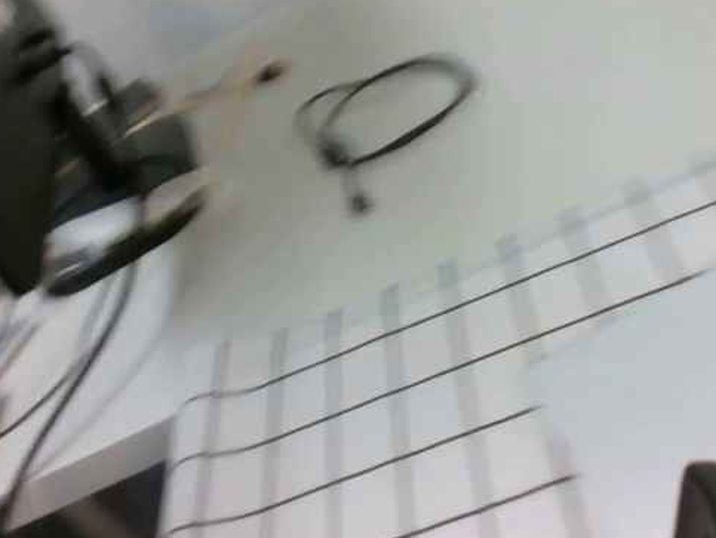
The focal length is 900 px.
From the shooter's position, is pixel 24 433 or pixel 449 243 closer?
pixel 449 243

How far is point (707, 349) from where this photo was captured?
423mm

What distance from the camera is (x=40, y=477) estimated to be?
0.613 m

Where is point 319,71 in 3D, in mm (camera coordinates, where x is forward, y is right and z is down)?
(854, -36, -186)

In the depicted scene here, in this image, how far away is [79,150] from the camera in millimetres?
846

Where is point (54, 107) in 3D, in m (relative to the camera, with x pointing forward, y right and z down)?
(0.812, -0.268, -0.143)

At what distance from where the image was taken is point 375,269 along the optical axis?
596 mm

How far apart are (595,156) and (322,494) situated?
0.271m

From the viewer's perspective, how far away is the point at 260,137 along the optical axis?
2.670 feet

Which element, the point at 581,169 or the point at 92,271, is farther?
the point at 92,271

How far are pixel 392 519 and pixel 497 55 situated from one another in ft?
1.358

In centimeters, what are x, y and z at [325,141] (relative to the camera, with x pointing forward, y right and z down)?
(74.9, -2.7, -10.6)

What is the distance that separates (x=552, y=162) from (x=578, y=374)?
0.608ft

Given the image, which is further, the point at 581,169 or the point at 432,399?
the point at 581,169

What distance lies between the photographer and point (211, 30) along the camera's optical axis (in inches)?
43.38

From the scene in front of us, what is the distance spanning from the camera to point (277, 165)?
0.762m

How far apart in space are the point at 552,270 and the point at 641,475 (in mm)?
150

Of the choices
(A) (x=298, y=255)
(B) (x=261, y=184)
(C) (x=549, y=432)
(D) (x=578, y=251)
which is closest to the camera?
(C) (x=549, y=432)

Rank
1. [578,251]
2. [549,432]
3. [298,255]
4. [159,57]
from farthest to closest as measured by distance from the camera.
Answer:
[159,57]
[298,255]
[578,251]
[549,432]

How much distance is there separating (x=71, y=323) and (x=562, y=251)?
1.384ft

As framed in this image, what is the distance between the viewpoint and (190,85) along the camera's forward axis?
3.210 feet

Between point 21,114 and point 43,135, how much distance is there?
0.032 meters

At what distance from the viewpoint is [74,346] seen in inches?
28.13
